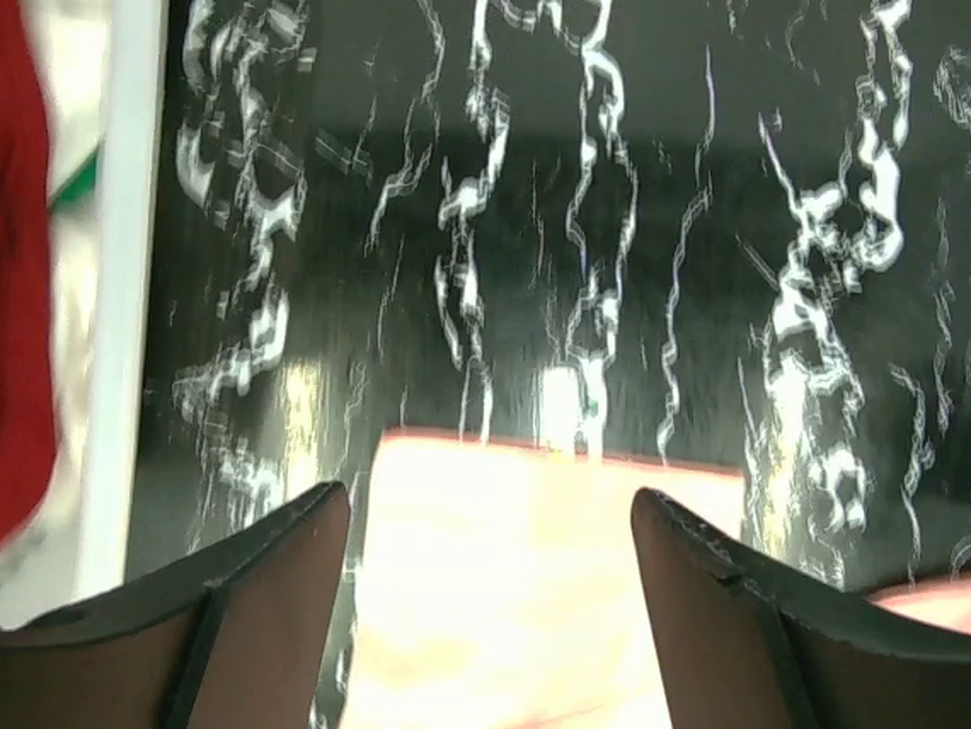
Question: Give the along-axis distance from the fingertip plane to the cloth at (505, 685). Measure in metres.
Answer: ~0.034 metres

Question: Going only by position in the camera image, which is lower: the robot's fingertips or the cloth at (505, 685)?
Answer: the cloth at (505, 685)

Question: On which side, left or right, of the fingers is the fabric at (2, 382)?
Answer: left

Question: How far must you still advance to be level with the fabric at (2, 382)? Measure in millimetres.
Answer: ~66 millimetres

